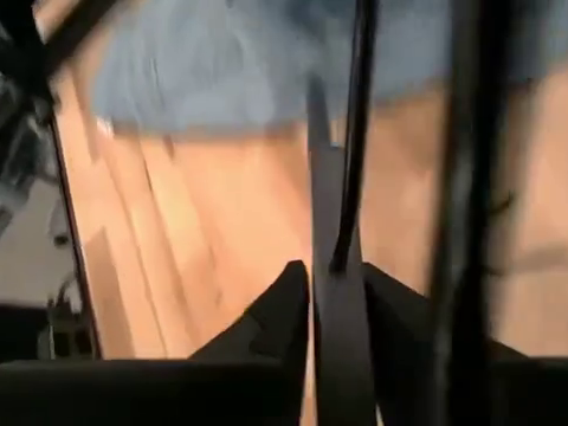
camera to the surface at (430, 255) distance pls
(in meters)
~0.260 meters

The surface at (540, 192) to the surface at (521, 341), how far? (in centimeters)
~9.2 centimeters

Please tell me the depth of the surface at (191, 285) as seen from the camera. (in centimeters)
~37.2 centimeters

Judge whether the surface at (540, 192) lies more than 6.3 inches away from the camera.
yes

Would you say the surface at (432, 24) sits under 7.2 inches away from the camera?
no

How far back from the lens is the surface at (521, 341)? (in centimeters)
~22.1 centimeters

